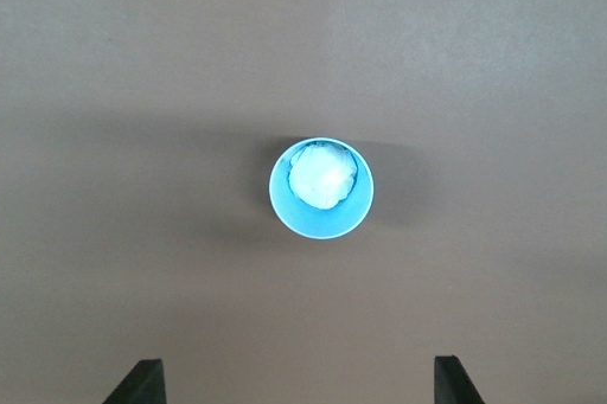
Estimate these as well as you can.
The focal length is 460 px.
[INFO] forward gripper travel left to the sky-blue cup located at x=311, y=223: 21.4 cm
